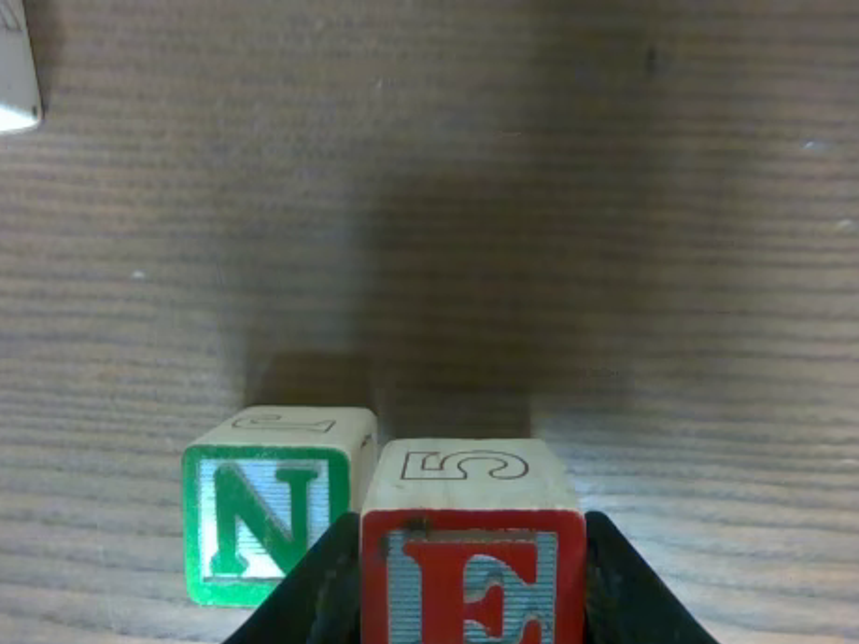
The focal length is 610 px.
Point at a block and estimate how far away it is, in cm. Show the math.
Position in the image: (469, 516)
Edges: (361, 555), (585, 555)
Apparent span = 585 - 361 = 224 px
Real span ≈ 2.8 cm
Depth = focal length · real span / apparent span = 610 · 2.8 / 224 = 7.6 cm
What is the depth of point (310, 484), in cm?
10.2
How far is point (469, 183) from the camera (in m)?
0.13
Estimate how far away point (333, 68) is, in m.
0.12
